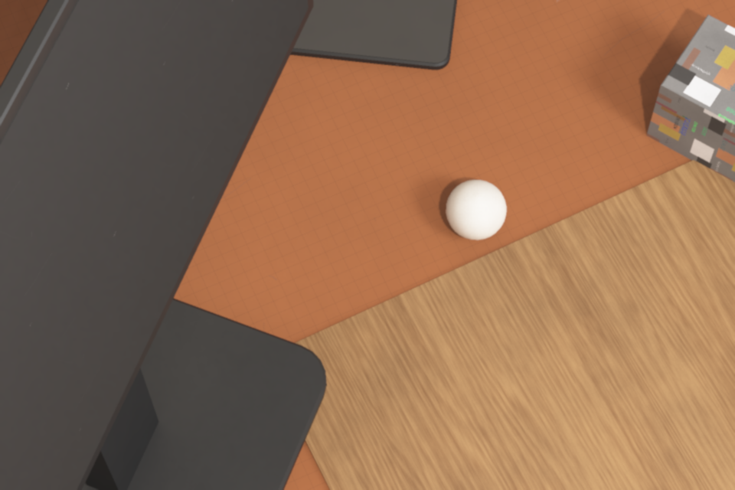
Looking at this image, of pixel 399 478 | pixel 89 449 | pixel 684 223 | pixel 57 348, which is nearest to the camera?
pixel 57 348

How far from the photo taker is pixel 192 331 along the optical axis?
1.172 m

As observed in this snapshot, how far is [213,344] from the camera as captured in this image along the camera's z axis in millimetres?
1168

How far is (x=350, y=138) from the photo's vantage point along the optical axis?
1245 mm

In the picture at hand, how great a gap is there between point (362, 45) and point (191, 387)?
280 mm

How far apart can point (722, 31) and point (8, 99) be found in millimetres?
626

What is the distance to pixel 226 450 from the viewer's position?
1137 mm

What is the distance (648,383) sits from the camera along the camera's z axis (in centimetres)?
116.5

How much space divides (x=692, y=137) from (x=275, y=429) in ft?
1.128

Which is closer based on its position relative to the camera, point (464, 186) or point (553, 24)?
point (464, 186)

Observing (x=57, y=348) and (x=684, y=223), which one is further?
(x=684, y=223)

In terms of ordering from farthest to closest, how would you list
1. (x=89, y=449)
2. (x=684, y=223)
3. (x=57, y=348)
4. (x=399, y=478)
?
(x=684, y=223) > (x=399, y=478) > (x=89, y=449) > (x=57, y=348)

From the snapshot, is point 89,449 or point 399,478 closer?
point 89,449

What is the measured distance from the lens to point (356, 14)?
1277 mm

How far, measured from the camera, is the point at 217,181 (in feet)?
3.412

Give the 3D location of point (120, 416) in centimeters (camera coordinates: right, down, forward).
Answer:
(-14.5, 10.0, 105.2)

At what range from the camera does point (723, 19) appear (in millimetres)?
1283

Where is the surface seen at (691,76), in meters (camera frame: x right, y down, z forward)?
(0.214, -0.111, 1.181)

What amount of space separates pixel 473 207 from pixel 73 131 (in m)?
0.447

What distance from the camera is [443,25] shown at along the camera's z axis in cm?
127.3

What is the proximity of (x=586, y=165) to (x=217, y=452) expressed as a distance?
0.324m

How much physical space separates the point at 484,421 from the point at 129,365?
266 millimetres

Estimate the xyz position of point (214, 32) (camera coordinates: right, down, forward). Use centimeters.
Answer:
(-7.9, -11.1, 93.2)
